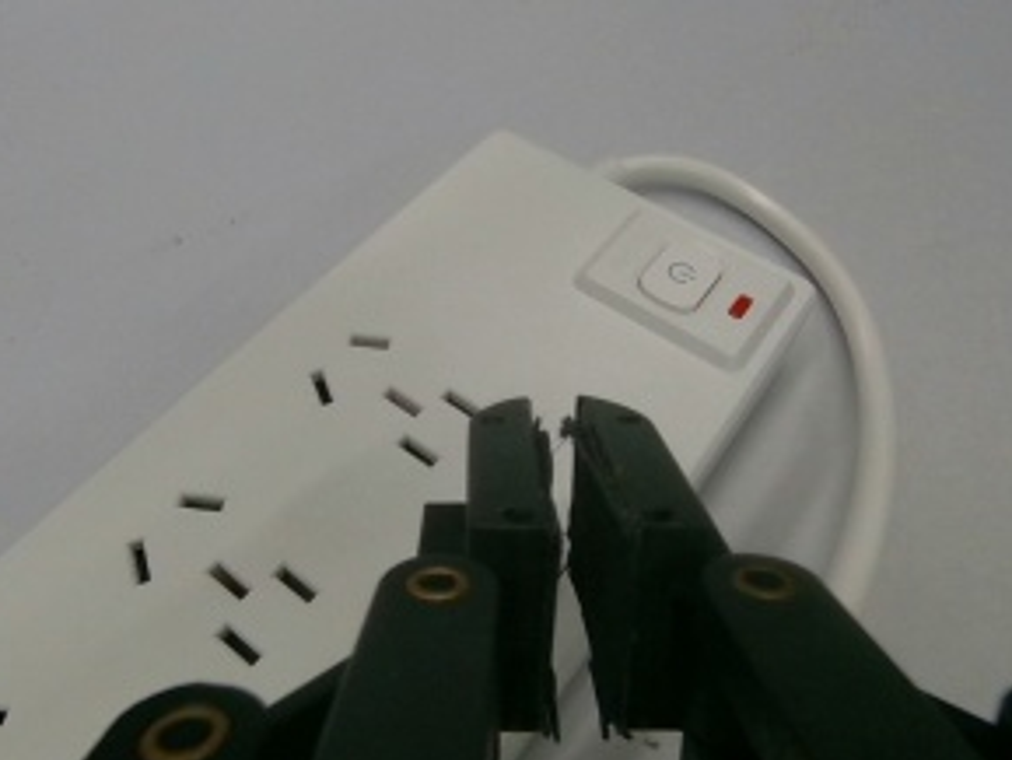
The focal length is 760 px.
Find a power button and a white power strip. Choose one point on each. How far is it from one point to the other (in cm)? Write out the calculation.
Power button: pixel (681, 274), depth ≈ 15.7 cm
White power strip: pixel (527, 288), depth ≈ 15.7 cm
Offset in the image plane ≈ 3.2 cm
Depth offset = 15.7 - 15.7 = 0.0 cm
Total distance = √(offset in the image plane² + depth offset²) = √(3.2² + 0.0²) = 3.2 cm
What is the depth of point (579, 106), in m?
0.227
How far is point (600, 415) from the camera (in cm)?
10.2
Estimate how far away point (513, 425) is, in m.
0.098
